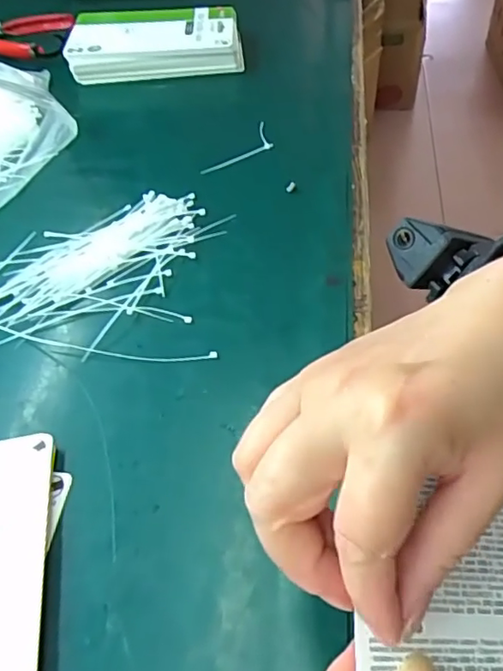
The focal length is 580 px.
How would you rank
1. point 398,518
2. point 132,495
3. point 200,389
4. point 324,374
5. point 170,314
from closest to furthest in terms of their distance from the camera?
point 398,518 → point 324,374 → point 132,495 → point 200,389 → point 170,314

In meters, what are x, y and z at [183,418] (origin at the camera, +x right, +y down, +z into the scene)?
(-0.041, 0.051, 0.364)

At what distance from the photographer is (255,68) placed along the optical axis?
63.6 cm

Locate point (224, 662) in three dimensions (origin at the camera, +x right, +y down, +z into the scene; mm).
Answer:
(-12, 153, 285)

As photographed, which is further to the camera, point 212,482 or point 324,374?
point 212,482

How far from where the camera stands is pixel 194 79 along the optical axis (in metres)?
0.62

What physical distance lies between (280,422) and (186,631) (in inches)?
5.86

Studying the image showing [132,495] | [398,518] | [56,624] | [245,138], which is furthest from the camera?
[245,138]

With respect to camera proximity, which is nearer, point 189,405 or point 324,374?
point 324,374

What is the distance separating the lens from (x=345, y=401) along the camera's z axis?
7.51 inches

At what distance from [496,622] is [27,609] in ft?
0.72

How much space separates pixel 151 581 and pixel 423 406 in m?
0.20

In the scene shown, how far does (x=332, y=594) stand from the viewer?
0.660ft

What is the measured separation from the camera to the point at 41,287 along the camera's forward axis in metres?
0.43

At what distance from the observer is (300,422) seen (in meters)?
0.20

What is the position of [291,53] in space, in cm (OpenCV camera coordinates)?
(4.7, -32.9, 65.1)

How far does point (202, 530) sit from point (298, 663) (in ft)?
0.26

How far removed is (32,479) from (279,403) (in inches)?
7.57

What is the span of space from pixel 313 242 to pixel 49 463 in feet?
0.79

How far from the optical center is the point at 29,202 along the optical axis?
499 millimetres

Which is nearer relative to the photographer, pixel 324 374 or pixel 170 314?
pixel 324 374

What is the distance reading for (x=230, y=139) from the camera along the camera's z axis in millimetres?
538

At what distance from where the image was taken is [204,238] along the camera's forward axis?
45.8 cm
